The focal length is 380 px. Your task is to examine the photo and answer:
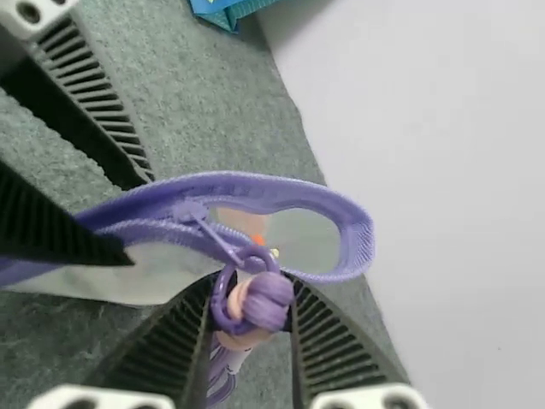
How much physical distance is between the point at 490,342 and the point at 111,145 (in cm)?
49.7

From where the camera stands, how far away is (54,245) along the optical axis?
4.55 inches

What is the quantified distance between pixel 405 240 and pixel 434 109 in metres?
0.174

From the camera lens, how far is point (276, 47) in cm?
63.1

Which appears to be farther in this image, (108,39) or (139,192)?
(108,39)

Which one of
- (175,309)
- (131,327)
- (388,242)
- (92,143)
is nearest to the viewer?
(175,309)

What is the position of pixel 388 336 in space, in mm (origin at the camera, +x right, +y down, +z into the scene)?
(163, 186, 541)

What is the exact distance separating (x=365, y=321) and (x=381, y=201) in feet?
0.543

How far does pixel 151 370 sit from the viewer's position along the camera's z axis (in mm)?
81

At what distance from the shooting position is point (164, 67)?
1.476 ft

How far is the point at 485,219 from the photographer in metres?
0.455

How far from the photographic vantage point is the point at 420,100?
49.2cm

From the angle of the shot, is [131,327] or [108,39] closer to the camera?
[131,327]

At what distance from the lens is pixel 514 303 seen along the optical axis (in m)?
0.443

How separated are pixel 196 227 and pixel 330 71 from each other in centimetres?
49.3

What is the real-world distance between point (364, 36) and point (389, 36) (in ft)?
0.120

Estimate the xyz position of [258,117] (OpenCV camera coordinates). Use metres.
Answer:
(-0.019, -0.121, 0.537)

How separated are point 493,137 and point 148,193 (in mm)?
434

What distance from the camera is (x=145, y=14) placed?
46.4 cm

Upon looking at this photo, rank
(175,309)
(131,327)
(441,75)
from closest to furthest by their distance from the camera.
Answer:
(175,309), (131,327), (441,75)

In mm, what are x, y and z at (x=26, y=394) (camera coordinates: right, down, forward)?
(-156, 121, 247)

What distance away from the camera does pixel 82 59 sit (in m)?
0.124
